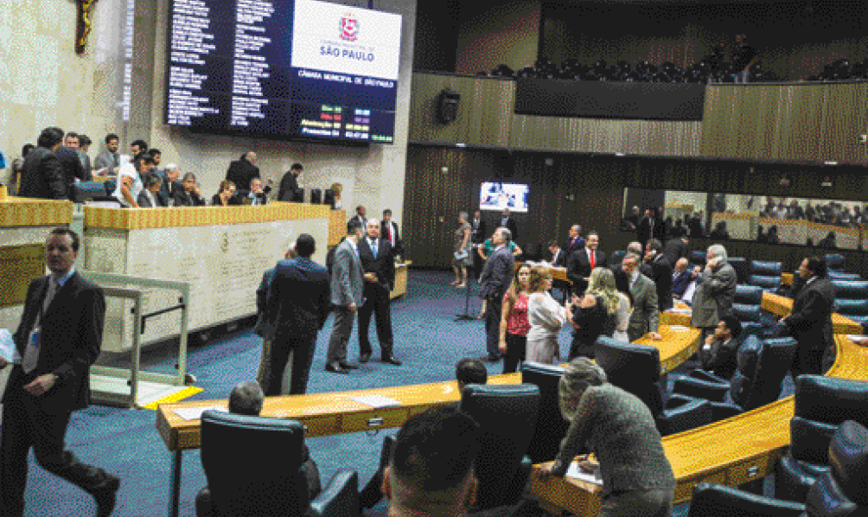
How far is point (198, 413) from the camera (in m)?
4.414
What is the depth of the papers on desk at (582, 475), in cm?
401.6
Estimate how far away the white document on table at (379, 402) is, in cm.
503.1
